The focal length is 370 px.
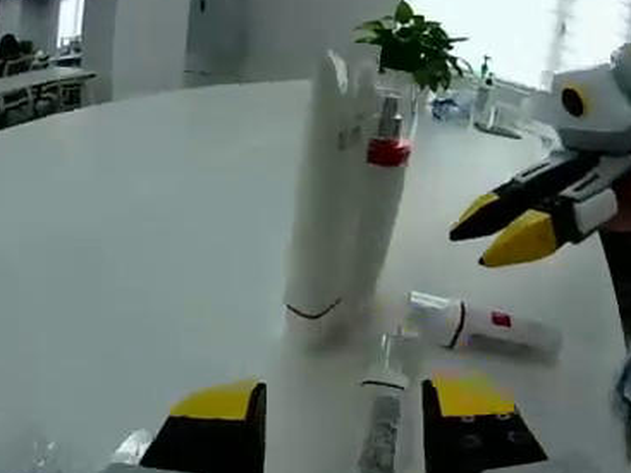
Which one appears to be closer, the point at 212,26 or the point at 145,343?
the point at 145,343

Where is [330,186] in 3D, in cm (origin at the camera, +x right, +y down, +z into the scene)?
(0.7, -2.4, 17.2)

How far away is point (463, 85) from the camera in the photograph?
46.31 inches

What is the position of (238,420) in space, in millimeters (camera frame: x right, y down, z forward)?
(-21, 48, 85)

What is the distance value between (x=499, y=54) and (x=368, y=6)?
1.042m

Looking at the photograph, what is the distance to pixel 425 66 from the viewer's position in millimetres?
1089

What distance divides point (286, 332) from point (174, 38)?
296.6cm

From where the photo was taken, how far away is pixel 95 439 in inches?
5.84

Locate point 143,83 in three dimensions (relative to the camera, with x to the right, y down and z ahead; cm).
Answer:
(-134.8, -115.4, 239.9)

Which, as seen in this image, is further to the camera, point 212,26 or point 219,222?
point 212,26

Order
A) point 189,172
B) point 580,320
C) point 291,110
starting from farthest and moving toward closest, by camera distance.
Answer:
point 291,110 → point 189,172 → point 580,320

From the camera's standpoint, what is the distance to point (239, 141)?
2.010ft

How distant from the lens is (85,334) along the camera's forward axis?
0.689ft

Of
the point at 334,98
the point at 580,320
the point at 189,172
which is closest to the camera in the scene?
the point at 334,98

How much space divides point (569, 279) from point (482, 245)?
114 millimetres

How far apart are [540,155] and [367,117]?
952 mm

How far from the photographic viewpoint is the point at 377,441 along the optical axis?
14.9cm

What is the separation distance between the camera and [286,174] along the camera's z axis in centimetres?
49.8

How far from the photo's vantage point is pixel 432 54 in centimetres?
107.7

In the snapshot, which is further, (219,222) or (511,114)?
(511,114)

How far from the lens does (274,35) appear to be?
2.796m

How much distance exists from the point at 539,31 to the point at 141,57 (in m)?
2.884

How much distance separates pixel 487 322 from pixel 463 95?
118.2 cm
